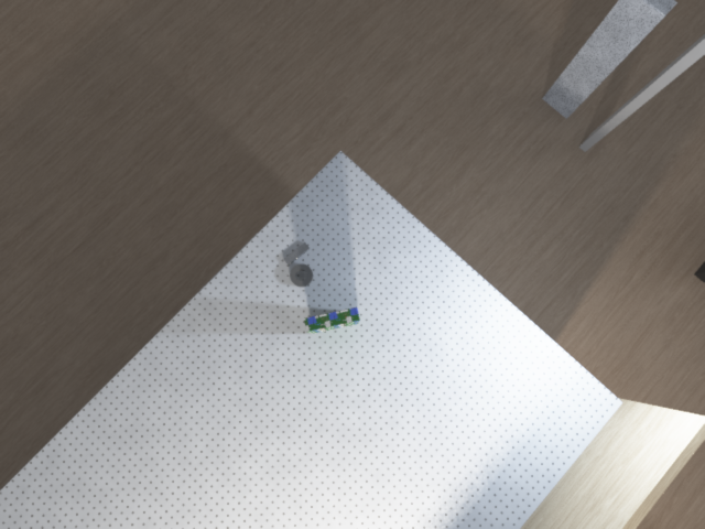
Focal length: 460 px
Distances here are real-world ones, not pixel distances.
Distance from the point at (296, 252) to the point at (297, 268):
4.6cm
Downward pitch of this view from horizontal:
80 deg
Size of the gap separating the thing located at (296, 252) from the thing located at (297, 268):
1.5cm
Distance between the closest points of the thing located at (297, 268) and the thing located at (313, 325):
9.9cm
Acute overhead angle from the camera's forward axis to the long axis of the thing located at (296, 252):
51 deg
